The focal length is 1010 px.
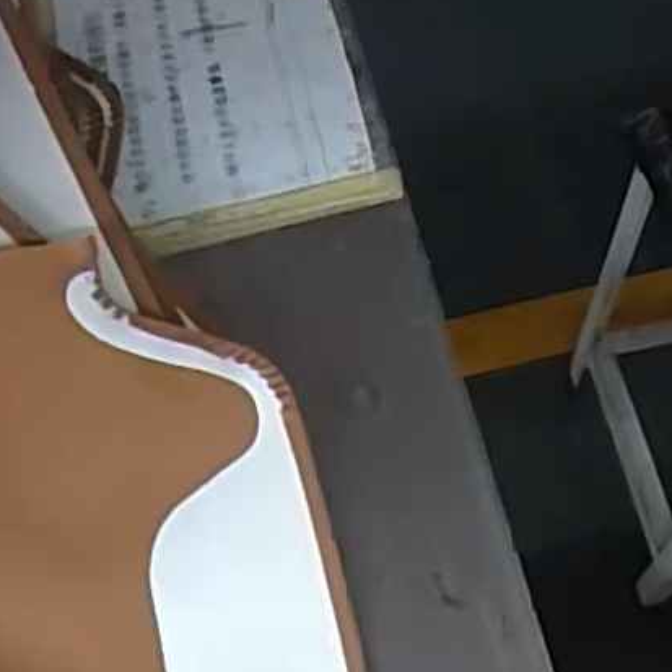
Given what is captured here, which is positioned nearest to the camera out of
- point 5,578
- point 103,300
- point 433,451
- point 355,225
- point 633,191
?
point 5,578

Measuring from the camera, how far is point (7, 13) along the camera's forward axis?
17.76 inches

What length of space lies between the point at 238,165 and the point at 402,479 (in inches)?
6.92

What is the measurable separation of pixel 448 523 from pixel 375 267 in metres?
0.12

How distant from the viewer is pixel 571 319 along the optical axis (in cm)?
141.7

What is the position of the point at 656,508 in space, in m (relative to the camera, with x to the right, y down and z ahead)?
(0.382, 0.205, 1.209)

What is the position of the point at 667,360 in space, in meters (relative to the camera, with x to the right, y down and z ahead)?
(0.422, 0.033, 1.265)

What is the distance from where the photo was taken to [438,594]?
1.354 feet

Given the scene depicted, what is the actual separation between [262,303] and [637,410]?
0.92 m

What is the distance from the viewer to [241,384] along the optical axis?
398 mm

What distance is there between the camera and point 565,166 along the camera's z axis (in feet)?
5.23

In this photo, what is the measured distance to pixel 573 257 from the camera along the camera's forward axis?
69.36 inches

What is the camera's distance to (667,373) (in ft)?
4.15

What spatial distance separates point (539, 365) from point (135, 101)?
995mm

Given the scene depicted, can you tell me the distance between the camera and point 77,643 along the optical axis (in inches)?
13.82

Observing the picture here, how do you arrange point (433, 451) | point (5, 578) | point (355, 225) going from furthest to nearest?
point (355, 225) > point (433, 451) > point (5, 578)

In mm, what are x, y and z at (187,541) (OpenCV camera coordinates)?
(-48, 68, 371)

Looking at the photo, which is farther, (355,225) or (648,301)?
(648,301)

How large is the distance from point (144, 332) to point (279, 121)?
16.8cm

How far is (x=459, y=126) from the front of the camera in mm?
1543

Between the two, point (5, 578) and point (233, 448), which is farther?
point (233, 448)

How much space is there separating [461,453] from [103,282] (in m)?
0.16

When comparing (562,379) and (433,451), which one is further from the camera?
(562,379)
